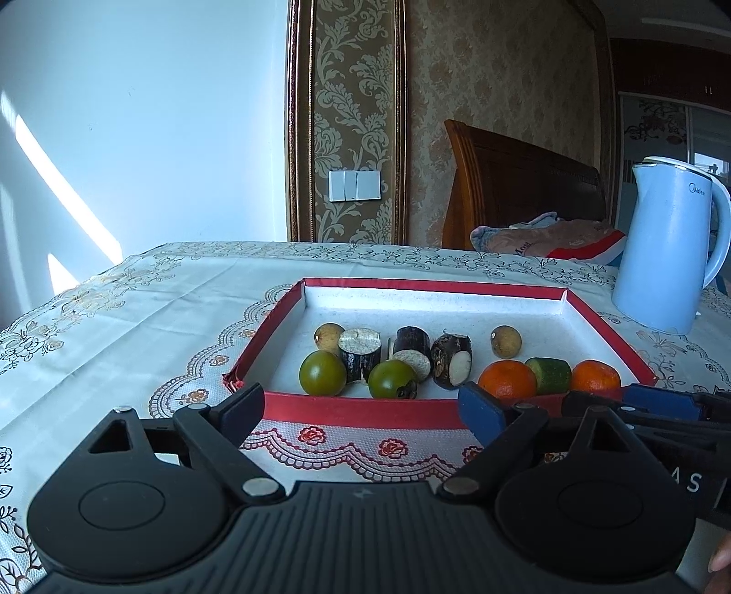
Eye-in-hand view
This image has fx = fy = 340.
1. please estimate depth for the red-rimmed tray at 361,409
Options: 493 mm | 203 mm | 317 mm
203 mm
2. How far into the scene is the folded cloth at 544,238, counting from the camera?
Options: 1154 mm | 546 mm | 123 mm | 259 mm
1154 mm
3. Need the closer of the point at 474,296 and the point at 346,18 to the camera.
Options: the point at 474,296 | the point at 346,18
the point at 474,296
